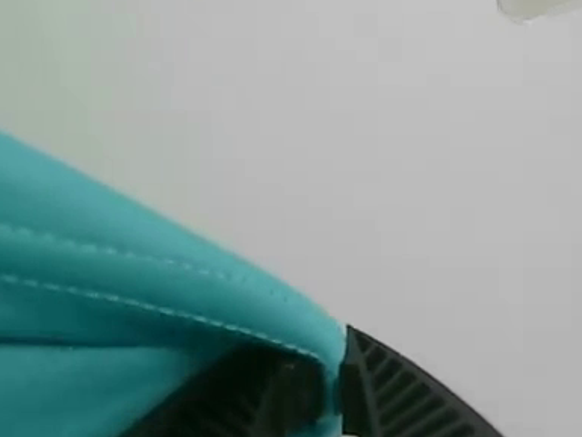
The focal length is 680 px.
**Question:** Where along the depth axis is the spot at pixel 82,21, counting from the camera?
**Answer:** Around 23.9 cm

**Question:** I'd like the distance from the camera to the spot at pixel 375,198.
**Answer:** Around 25.7 cm

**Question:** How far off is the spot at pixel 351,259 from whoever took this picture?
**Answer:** Around 26.4 cm

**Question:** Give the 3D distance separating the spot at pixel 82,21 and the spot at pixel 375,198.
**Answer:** Around 11.9 cm

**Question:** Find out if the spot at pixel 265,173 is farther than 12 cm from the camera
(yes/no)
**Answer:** Yes

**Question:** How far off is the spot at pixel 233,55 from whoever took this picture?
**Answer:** Around 24.3 cm

